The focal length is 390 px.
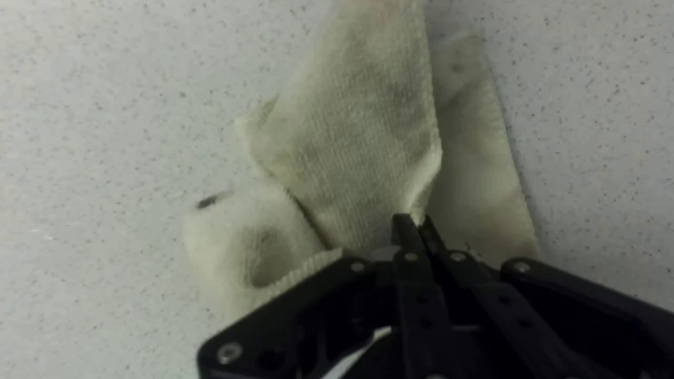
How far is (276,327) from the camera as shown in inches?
3.71

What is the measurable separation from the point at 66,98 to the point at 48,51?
25 millimetres

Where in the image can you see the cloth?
(364, 126)

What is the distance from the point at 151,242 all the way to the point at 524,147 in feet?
0.738

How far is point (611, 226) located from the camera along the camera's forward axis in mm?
223

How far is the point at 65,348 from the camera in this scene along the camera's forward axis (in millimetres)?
260

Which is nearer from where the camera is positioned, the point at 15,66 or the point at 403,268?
the point at 403,268

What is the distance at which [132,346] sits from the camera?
257 mm

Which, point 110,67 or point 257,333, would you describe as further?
point 110,67

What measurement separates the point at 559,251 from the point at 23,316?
343 mm

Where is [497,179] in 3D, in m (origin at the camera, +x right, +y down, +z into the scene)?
(0.086, -0.006, 0.208)

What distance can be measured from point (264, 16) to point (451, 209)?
0.471ft

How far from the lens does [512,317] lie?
0.091 metres

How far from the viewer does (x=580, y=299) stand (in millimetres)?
104

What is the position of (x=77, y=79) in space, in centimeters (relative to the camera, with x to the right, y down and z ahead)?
(-14.4, -6.1, 21.3)

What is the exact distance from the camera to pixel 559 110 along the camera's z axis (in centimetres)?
20.7

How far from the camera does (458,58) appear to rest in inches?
7.72
